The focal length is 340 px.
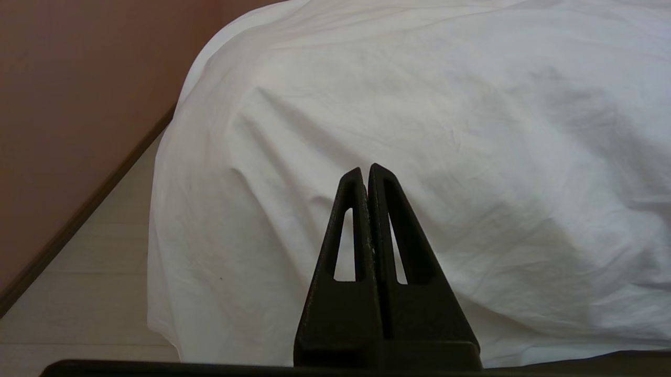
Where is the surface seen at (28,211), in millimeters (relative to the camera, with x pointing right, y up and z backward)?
(-855, -54, -949)

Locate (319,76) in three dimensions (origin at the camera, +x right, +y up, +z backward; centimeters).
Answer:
(-1.3, 9.9, -29.2)

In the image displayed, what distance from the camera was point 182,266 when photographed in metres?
0.342

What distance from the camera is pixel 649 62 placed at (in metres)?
0.310

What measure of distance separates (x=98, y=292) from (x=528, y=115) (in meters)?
1.034

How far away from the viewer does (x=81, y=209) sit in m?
1.099

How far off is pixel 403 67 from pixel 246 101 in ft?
0.448

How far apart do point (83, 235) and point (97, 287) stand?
0.228m

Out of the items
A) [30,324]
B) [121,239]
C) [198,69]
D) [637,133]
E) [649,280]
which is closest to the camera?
[637,133]

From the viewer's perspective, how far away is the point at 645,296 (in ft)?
1.019

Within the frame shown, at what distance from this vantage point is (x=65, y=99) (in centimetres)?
106.8

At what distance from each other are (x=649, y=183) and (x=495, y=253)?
137mm

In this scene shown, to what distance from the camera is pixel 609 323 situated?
320mm

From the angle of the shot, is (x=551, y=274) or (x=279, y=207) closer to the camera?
(x=279, y=207)

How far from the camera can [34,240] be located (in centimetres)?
96.4

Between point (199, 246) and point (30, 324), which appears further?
point (30, 324)

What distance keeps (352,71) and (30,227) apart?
1.107 m

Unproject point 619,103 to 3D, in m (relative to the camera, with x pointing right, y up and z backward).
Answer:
(0.240, 0.075, -0.284)

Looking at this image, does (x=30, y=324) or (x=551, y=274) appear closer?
(x=551, y=274)

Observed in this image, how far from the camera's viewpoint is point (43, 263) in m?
0.964

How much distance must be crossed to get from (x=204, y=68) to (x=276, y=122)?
9.04 inches

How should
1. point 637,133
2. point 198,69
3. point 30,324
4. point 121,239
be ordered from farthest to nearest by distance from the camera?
point 121,239
point 30,324
point 198,69
point 637,133

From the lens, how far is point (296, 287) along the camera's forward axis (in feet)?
1.131
